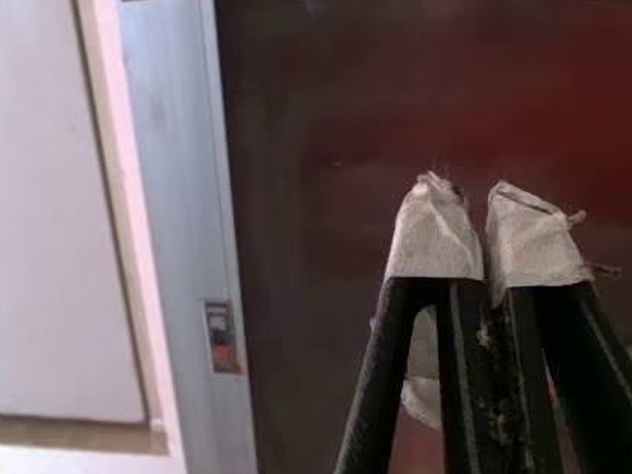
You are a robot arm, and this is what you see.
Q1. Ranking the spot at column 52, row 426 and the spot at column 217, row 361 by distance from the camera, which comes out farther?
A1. The spot at column 52, row 426

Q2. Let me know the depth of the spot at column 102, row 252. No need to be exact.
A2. Approximately 112 centimetres

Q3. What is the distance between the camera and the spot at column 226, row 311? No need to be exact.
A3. Approximately 85 centimetres

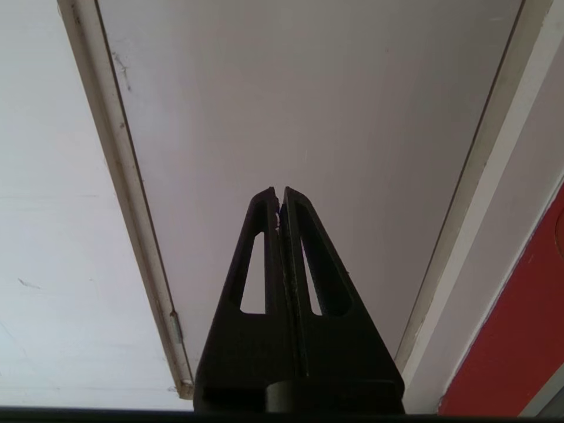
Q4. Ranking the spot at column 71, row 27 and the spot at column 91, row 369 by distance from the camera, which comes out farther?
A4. The spot at column 91, row 369

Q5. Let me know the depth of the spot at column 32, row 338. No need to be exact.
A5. Approximately 79 centimetres

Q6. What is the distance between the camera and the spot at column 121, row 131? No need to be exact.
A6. Approximately 54 centimetres

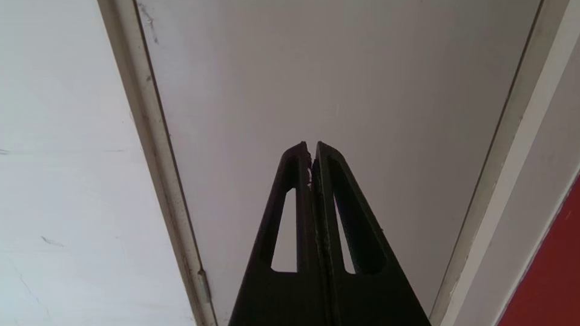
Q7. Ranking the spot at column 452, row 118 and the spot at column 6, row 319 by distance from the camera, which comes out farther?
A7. The spot at column 6, row 319

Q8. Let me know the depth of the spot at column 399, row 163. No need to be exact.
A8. Approximately 64 centimetres

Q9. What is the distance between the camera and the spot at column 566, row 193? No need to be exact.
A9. Approximately 63 centimetres

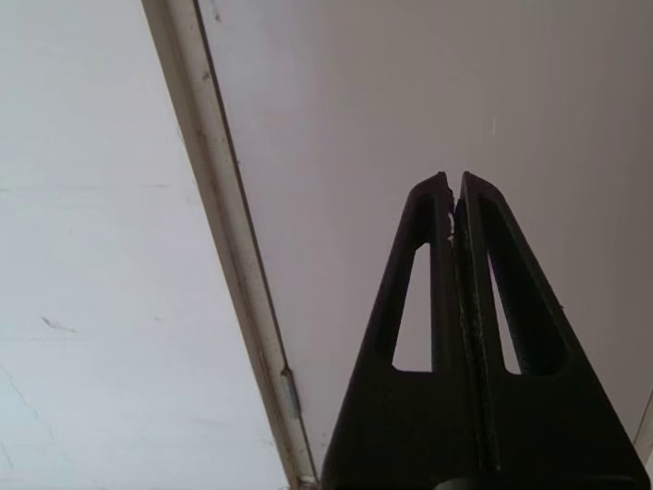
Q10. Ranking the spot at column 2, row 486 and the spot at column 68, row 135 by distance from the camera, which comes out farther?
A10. The spot at column 2, row 486

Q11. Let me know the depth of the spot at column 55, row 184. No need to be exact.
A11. Approximately 63 centimetres

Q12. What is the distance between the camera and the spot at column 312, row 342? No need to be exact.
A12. Approximately 80 centimetres

